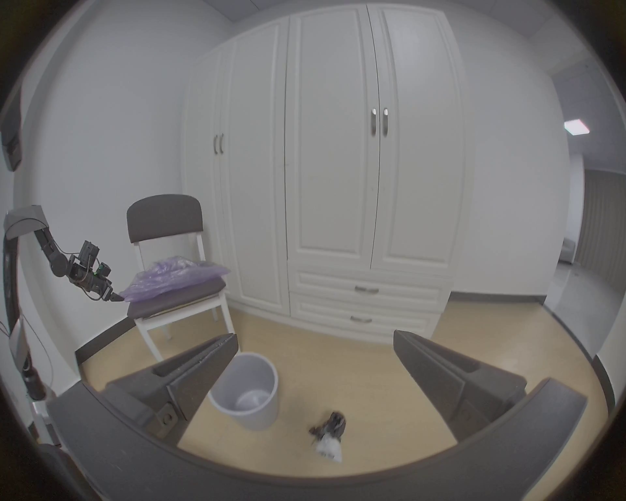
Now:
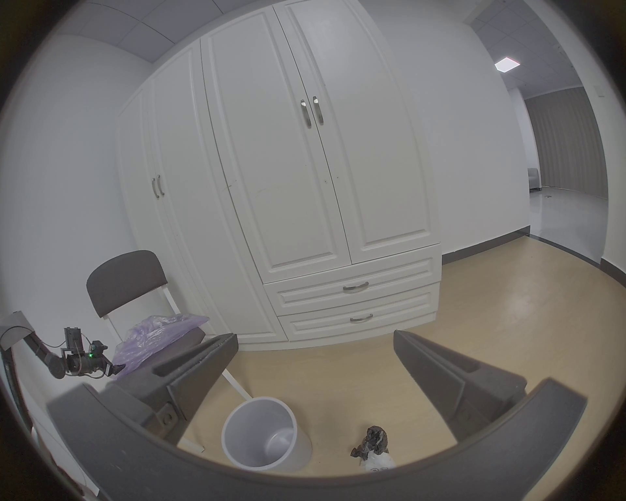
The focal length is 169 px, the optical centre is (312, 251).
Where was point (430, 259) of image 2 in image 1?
[440, 290]
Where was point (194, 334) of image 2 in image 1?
[214, 283]
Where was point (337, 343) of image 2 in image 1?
[332, 334]
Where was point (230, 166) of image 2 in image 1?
[291, 147]
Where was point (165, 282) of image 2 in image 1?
[201, 229]
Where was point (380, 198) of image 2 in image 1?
[414, 219]
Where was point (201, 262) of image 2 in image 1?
[239, 223]
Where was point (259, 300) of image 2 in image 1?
[278, 272]
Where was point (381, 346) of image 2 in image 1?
[368, 351]
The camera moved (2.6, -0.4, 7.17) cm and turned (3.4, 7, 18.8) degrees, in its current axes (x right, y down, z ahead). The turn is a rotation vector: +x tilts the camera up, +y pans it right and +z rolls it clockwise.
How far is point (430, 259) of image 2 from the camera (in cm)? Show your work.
Match in image 1: (440, 290)
Lens distortion: too large to triangulate
Estimated depth ≈ 63.3 cm
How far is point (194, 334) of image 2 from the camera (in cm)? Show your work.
Match in image 1: (214, 283)
Lens distortion: too large to triangulate
Estimated depth ≈ 47.8 cm
